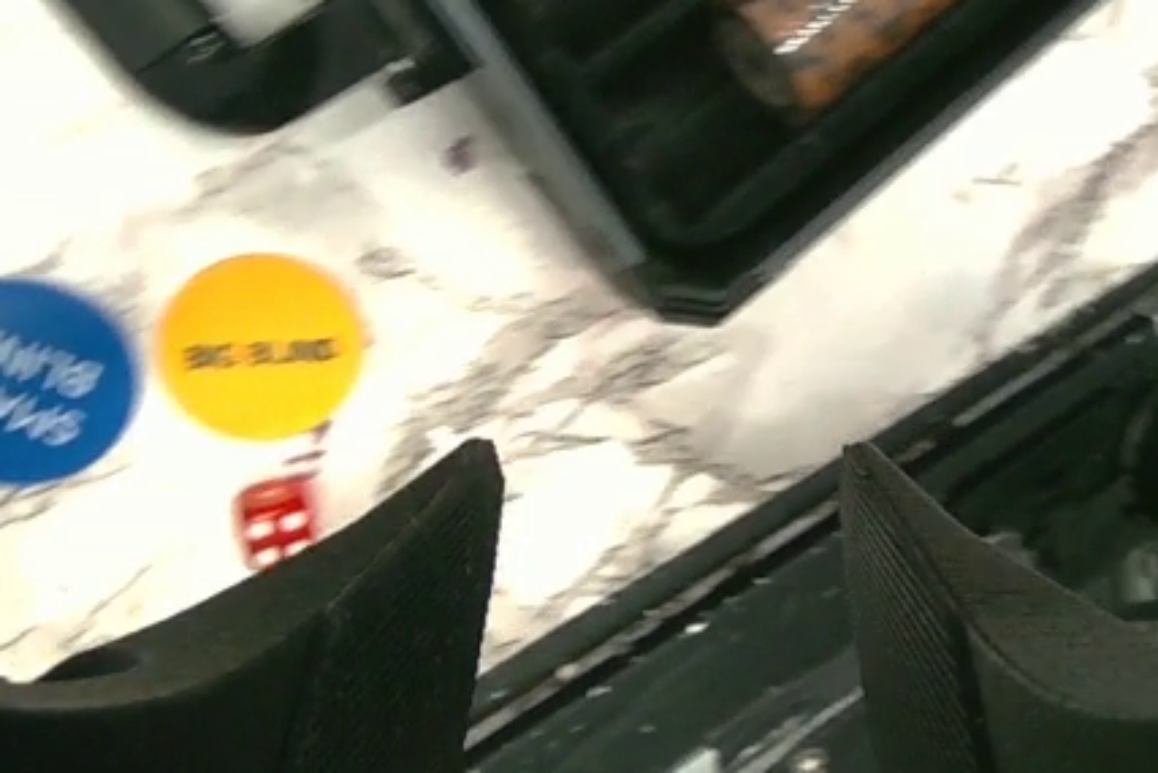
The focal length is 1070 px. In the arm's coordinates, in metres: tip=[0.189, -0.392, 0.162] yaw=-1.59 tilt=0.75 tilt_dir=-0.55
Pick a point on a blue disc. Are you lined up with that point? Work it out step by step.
Blue disc: pixel (12, 372)
Where the gripper would land if lowered straight down: (447, 278)
Error right in the image ≈ -0.101 m
Error up in the image ≈ -0.013 m
Image right, in the arm's axes = (cos(yaw), sin(yaw)) = (cos(-1.59), sin(-1.59)) = (-0.019, -1.000)
Image up, in the arm's axes = (-sin(yaw), cos(yaw)) = (1.000, -0.019)
Move = error right · image right + error up · image up = -0.101 · (-0.019, -1.000) + (-0.013) · (1.000, -0.019) = (-0.011, 0.101) m
Target = tip + move = (0.189, -0.392) + (-0.011, 0.101) = (0.178, -0.291) m
Length of the move = √((-0.011)² + 0.101²) = 0.102 m
Lined up (within 0.02 m)? 0.102 ≥ 0.02, so no
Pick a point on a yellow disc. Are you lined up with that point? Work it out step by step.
Yellow disc: pixel (258, 343)
Where the gripper would land if lowered straight down: (447, 278)
Error right in the image ≈ -0.048 m
Error up in the image ≈ -0.012 m
Image right, in the arm's axes = (cos(yaw), sin(yaw)) = (cos(-1.59), sin(-1.59)) = (-0.019, -1.000)
Image up, in the arm's axes = (-sin(yaw), cos(yaw)) = (1.000, -0.019)
Move = error right · image right + error up · image up = -0.048 · (-0.019, -1.000) + (-0.012) · (1.000, -0.019) = (-0.011, 0.048) m
Target = tip + move = (0.189, -0.392) + (-0.011, 0.048) = (0.178, -0.344) m
Length of the move = √((-0.011)² + 0.048²) = 0.049 m
Lined up (within 0.02 m)? 0.049 ≥ 0.02, so no
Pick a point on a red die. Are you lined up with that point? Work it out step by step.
Red die: pixel (277, 508)
Where the gripper would land if lowered straight down: (447, 278)
Error right in the image ≈ -0.048 m
Error up in the image ≈ -0.057 m
Image right, in the arm's axes = (cos(yaw), sin(yaw)) = (cos(-1.59), sin(-1.59)) = (-0.019, -1.000)
Image up, in the arm's axes = (-sin(yaw), cos(yaw)) = (1.000, -0.019)
Move = error right · image right + error up · image up = -0.048 · (-0.019, -1.000) + (-0.057) · (1.000, -0.019) = (-0.056, 0.049) m
Target = tip + move = (0.189, -0.392) + (-0.056, 0.049) = (0.133, -0.343) m
Length of the move = √((-0.056)² + 0.049²) = 0.074 m
Lined up (within 0.02 m)? 0.074 ≥ 0.02, so no
